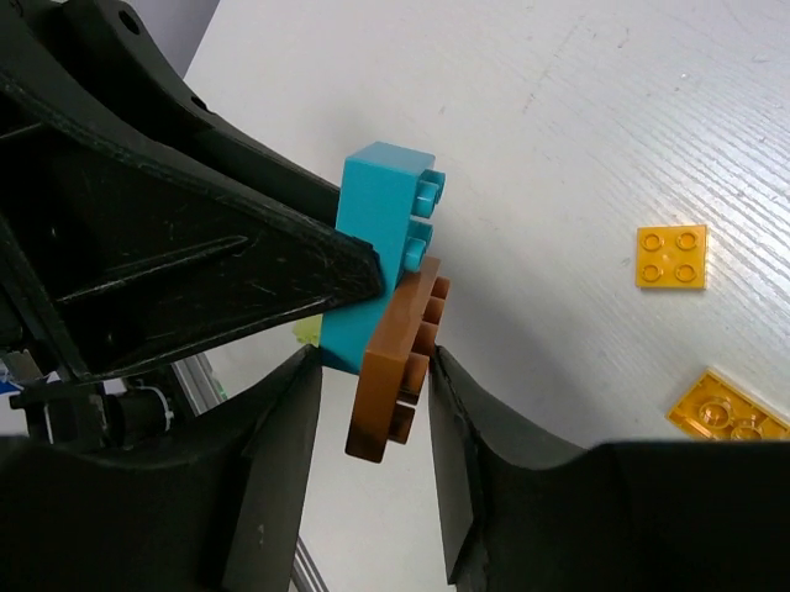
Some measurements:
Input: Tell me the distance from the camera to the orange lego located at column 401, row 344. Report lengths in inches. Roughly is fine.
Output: 5 inches
